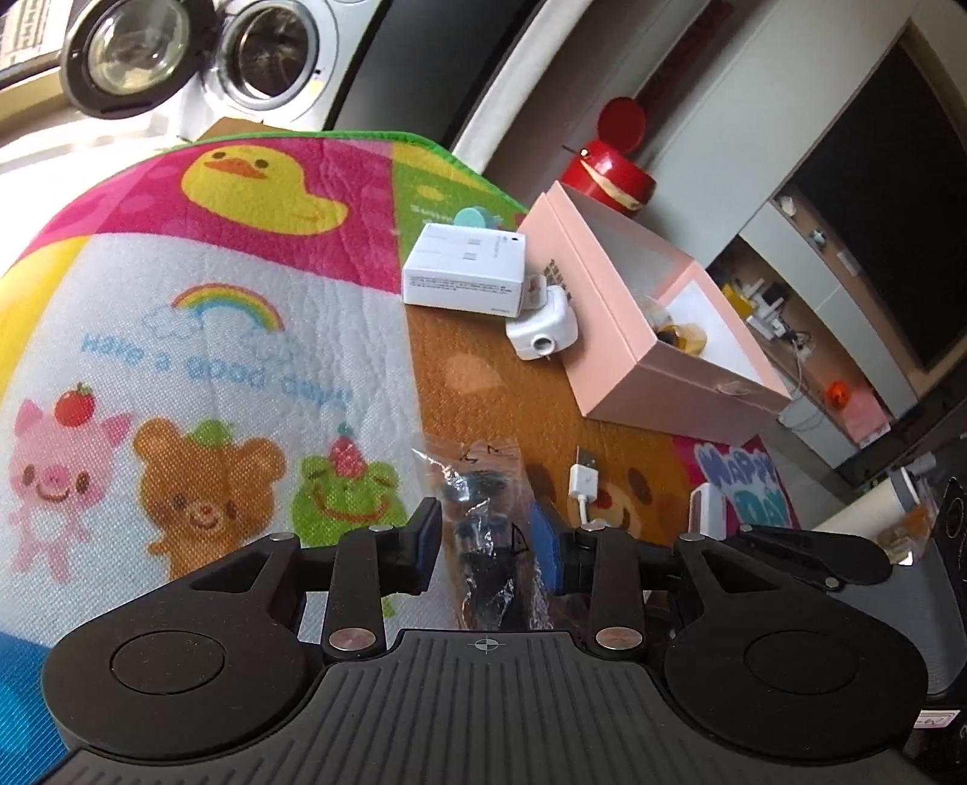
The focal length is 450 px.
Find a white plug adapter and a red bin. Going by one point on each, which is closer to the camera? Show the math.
White plug adapter: at (544, 332), depth ≈ 25.4 cm
Red bin: at (608, 175), depth ≈ 110.1 cm
Comparison: 25.4 < 110.1
Closer to the camera: white plug adapter
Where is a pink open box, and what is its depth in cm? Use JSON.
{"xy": [641, 320], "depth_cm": 24.2}
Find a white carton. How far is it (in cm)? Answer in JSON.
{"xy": [466, 272], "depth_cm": 24.0}
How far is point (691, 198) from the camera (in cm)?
145.4
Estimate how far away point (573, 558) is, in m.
0.100
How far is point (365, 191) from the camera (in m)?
0.318
